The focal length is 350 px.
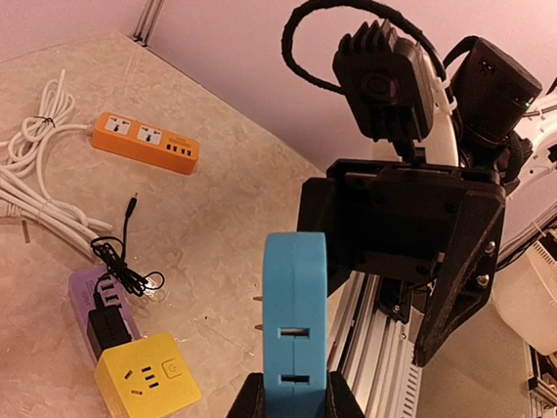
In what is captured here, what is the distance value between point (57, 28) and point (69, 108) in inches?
9.61

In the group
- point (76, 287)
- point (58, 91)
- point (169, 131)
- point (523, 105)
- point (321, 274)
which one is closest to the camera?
point (321, 274)

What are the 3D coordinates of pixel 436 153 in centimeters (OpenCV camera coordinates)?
(8.5, -3.0, 17.3)

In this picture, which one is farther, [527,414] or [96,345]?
[527,414]

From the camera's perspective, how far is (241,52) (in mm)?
710

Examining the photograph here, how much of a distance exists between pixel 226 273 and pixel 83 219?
184mm

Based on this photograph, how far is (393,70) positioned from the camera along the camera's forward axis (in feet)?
0.41

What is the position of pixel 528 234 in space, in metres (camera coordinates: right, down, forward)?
(0.565, 0.057, 0.641)

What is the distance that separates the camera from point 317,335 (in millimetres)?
81

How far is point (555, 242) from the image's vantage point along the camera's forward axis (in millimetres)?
1058

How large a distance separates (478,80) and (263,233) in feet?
1.20

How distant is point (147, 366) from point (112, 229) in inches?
7.29

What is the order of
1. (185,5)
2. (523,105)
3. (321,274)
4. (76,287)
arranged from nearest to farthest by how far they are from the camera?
1. (321,274)
2. (523,105)
3. (76,287)
4. (185,5)

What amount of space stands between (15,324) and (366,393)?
0.41 metres

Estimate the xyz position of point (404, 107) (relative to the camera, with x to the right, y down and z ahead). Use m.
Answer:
(0.053, -0.043, 0.136)

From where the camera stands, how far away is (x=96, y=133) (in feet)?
1.39

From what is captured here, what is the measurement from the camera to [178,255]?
40.3cm

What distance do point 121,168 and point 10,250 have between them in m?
0.20

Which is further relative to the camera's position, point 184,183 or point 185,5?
point 185,5

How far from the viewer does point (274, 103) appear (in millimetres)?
742

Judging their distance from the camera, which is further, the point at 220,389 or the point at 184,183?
the point at 184,183

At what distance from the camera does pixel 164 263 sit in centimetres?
38.5

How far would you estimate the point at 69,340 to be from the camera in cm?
27.2
